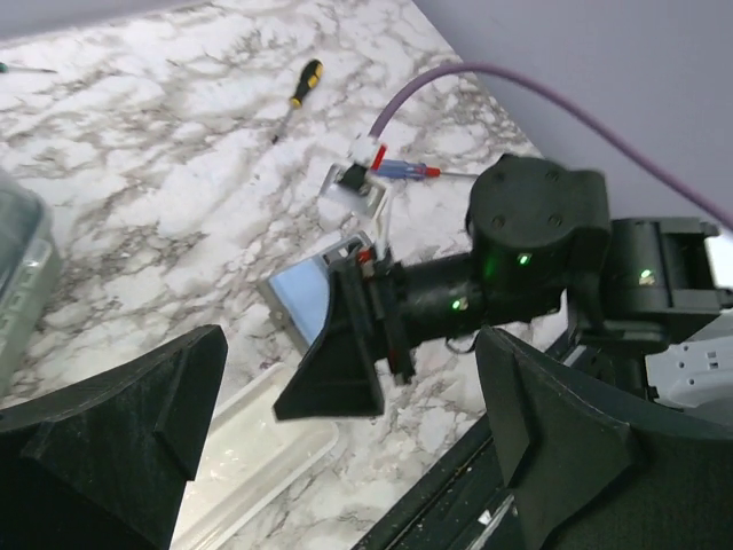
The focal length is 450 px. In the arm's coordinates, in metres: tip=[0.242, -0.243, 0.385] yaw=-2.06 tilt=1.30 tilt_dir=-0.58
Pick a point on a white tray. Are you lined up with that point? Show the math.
White tray: pixel (255, 455)
Going straight down, the gripper lands at: (253, 433)
Offset right in the image ≈ 0.005 m
Offset up in the image ≈ -0.021 m
Image right, in the arm's axes = (cos(yaw), sin(yaw)) = (cos(-2.06), sin(-2.06)) = (-0.470, -0.883)
Image up, in the arm's axes = (-sin(yaw), cos(yaw)) = (0.883, -0.470)
Move = offset right × image right + offset up × image up = 0.005 × (-0.470, -0.883) + (-0.021) × (0.883, -0.470) = (-0.021, 0.005) m
Goal = tip + move = (0.242, -0.243) + (-0.021, 0.005) = (0.221, -0.238) m
Length of the move = √((-0.021)² + 0.005²) = 0.022 m
Lined up (within 0.02 m)? 0.022 ≥ 0.02, so no
